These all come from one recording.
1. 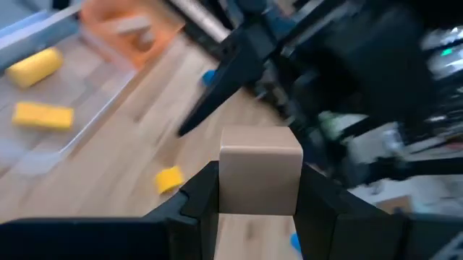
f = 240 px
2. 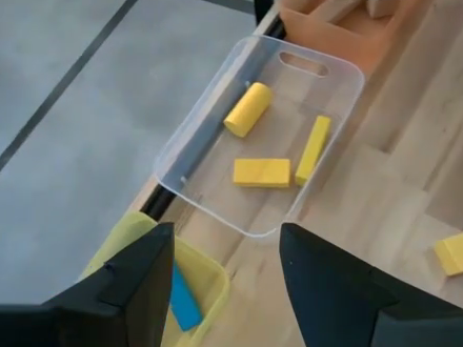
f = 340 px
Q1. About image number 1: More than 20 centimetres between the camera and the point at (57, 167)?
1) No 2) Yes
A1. 2

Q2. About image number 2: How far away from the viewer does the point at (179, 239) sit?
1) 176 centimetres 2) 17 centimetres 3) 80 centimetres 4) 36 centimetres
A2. 4

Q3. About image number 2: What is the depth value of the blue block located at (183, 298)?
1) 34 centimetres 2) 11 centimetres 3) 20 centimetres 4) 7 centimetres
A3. 1

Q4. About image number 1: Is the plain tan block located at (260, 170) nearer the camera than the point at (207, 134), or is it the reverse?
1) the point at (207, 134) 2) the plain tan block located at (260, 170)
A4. 2

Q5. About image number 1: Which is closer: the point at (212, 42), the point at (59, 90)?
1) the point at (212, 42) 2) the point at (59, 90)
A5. 2

